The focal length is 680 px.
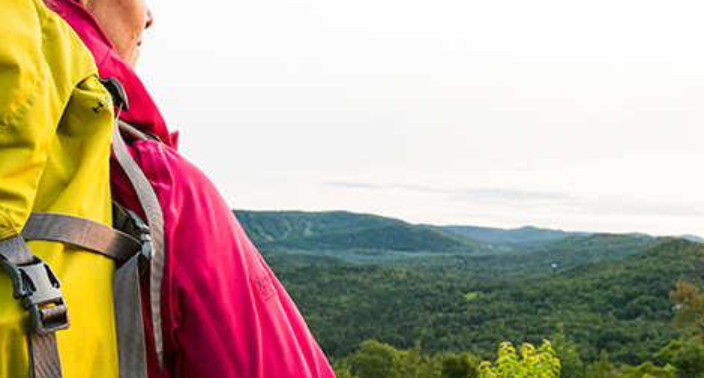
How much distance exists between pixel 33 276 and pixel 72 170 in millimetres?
179

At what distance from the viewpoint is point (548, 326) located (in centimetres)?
6714

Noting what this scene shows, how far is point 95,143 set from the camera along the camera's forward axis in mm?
902

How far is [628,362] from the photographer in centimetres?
5182

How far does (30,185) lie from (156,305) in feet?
0.71

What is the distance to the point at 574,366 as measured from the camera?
36486 mm

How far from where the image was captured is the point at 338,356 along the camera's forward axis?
208 ft

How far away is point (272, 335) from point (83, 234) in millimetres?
286

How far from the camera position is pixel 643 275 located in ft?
253

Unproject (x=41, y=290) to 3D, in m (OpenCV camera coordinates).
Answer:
(-0.34, 0.12, 0.75)

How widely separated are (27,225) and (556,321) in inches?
2827

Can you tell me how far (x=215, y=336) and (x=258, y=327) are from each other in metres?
0.06

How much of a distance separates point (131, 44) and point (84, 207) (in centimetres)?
54

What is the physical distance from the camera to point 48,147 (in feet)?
2.82

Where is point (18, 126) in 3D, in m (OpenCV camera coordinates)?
(-0.38, -0.07, 0.81)

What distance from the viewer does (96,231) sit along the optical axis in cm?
86

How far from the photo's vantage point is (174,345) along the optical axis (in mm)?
955

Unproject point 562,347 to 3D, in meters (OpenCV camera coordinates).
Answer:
(11.94, 9.07, 36.91)
